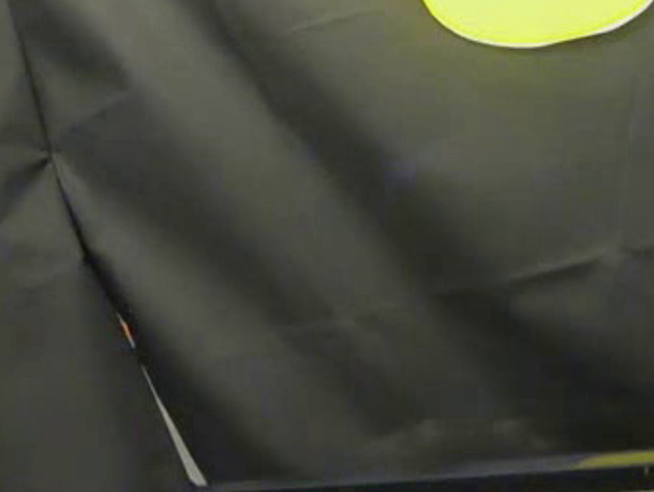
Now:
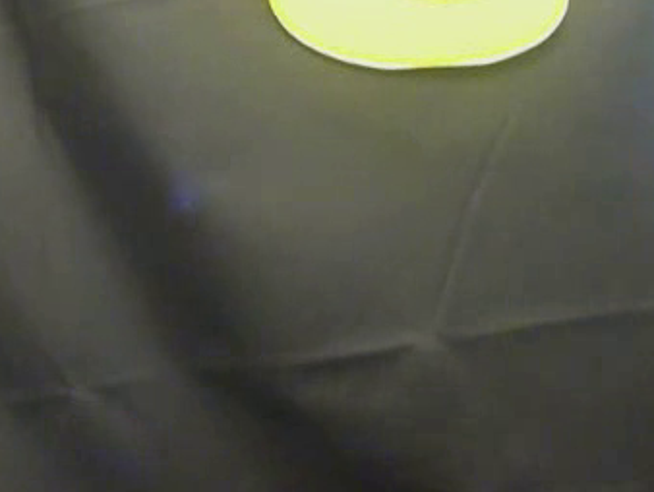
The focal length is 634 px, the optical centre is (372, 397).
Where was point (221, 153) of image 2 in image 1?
[425, 130]
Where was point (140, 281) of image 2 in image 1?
[383, 233]
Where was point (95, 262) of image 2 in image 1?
[346, 223]
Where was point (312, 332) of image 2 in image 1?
[523, 258]
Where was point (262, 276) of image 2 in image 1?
[476, 219]
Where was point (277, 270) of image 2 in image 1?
[487, 213]
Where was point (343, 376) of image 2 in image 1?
[552, 291]
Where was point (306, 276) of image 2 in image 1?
[511, 215]
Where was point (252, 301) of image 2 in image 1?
[472, 239]
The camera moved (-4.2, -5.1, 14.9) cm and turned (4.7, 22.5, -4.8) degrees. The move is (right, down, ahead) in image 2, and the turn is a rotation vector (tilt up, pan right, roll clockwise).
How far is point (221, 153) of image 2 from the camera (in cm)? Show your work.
Match in image 1: (425, 130)
Lens distortion: too large to triangulate
Depth ~ 47.8 cm
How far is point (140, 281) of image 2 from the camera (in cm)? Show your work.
Match in image 1: (383, 233)
Lens distortion: too large to triangulate
Depth ~ 50.3 cm
